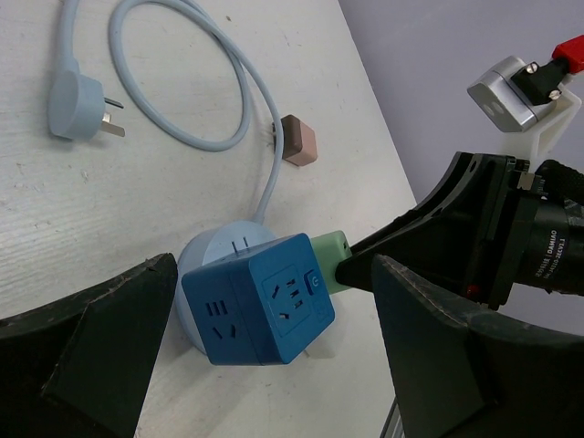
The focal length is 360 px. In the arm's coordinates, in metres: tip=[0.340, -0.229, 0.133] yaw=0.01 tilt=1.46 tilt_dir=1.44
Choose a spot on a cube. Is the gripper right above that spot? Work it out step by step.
Cube: pixel (260, 310)
Spot straight below the gripper: (128, 308)
Offset right in the picture ≈ 0.027 m
Offset up in the picture ≈ -0.009 m
Picture right, in the arm's axes = (cos(yaw), sin(yaw)) = (cos(0.01), sin(0.01)) = (1.000, 0.010)
Picture up, in the arm's axes = (-sin(yaw), cos(yaw)) = (-0.010, 1.000)
Move = offset right × picture right + offset up × picture up = 0.027 × (1.000, 0.010) + (-0.009) × (-0.010, 1.000) = (0.027, -0.009) m
Goal = tip + move = (0.340, -0.229) + (0.027, -0.009) = (0.367, -0.238) m
Distance to move = √(0.027² + (-0.009)²) = 0.028 m
Lined up (within 0.02 m)? 0.028 ≥ 0.02, so no
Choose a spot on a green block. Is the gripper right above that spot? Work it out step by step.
Green block: pixel (330, 260)
Spot straight below the gripper: (128, 308)
Offset right in the picture ≈ 0.095 m
Offset up in the picture ≈ 0.041 m
Picture right, in the arm's axes = (cos(yaw), sin(yaw)) = (cos(0.01), sin(0.01)) = (1.000, 0.010)
Picture up, in the arm's axes = (-sin(yaw), cos(yaw)) = (-0.010, 1.000)
Move = offset right × picture right + offset up × picture up = 0.095 × (1.000, 0.010) + 0.041 × (-0.010, 1.000) = (0.095, 0.042) m
Goal = tip + move = (0.340, -0.229) + (0.095, 0.042) = (0.435, -0.187) m
Distance to move = √(0.095² + 0.042²) = 0.104 m
Lined up (within 0.02 m)? 0.104 ≥ 0.02, so no
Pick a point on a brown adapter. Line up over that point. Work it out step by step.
Brown adapter: pixel (298, 140)
Spot straight below the gripper: (128, 308)
Offset right in the picture ≈ 0.121 m
Offset up in the picture ≈ 0.195 m
Picture right, in the arm's axes = (cos(yaw), sin(yaw)) = (cos(0.01), sin(0.01)) = (1.000, 0.010)
Picture up, in the arm's axes = (-sin(yaw), cos(yaw)) = (-0.010, 1.000)
Move = offset right × picture right + offset up × picture up = 0.121 × (1.000, 0.010) + 0.195 × (-0.010, 1.000) = (0.119, 0.196) m
Goal = tip + move = (0.340, -0.229) + (0.119, 0.196) = (0.459, -0.033) m
Distance to move = √(0.119² + 0.196²) = 0.229 m
Lined up to begin with (within 0.02 m)? 0.229 ≥ 0.02, so no
